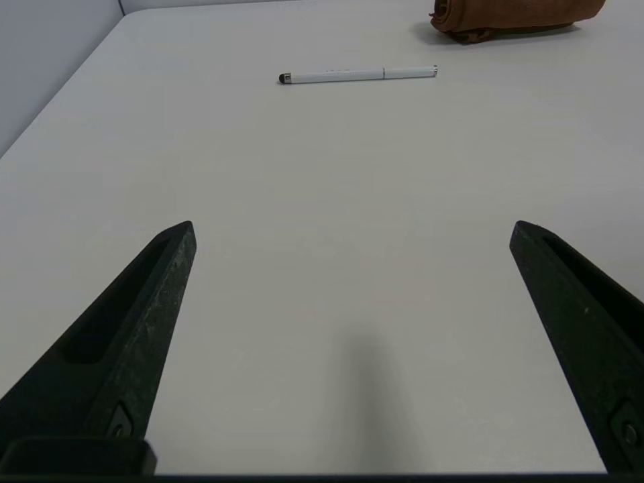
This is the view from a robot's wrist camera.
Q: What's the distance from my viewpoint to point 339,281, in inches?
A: About 9.1 in.
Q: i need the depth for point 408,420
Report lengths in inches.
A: About 7.0 in.
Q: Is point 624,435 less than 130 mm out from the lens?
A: Yep.
